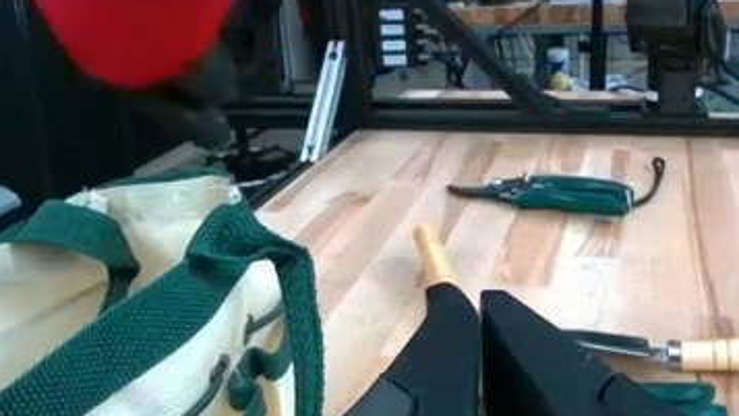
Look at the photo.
The surface at <367, 317> lies at roughly 43 cm from the camera.
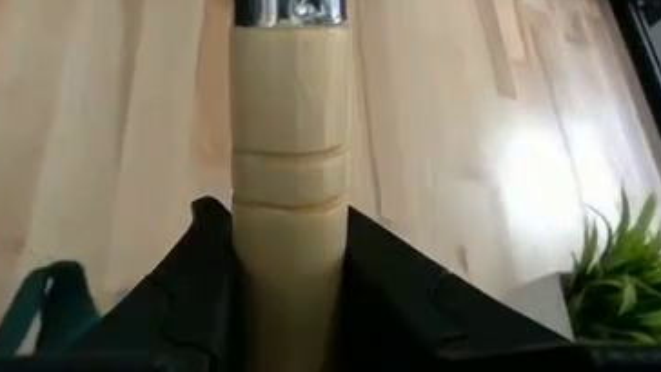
The wooden handle at <291, 82> lies at roughly 8 cm from the camera.
